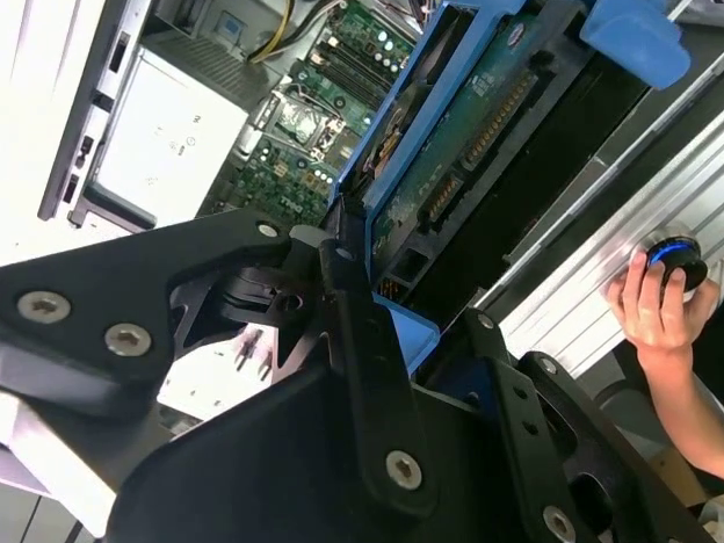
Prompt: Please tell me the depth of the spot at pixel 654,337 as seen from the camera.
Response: It's about 529 mm away.

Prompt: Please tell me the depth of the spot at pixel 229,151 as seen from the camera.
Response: It's about 333 mm away.

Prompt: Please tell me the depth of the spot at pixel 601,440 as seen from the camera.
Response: It's about 99 mm away.

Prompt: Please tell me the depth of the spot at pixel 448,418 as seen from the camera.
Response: It's about 86 mm away.

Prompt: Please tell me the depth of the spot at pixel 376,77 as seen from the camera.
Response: It's about 430 mm away.

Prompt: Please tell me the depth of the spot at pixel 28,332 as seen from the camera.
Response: It's about 60 mm away.

